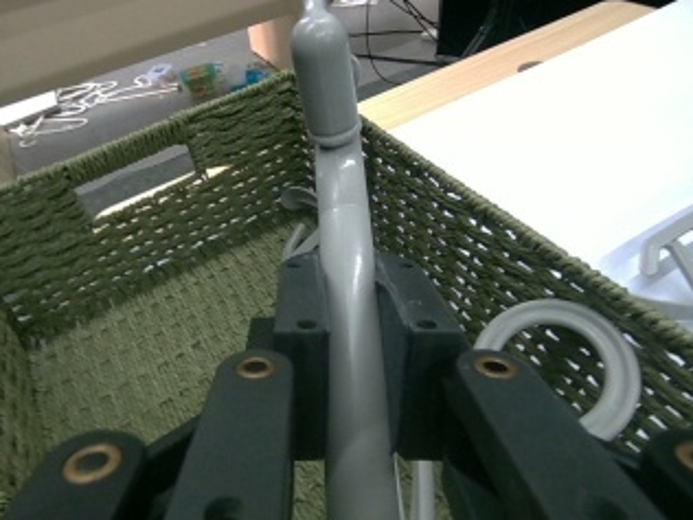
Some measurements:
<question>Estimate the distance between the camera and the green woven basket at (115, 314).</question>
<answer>33.4 centimeters</answer>
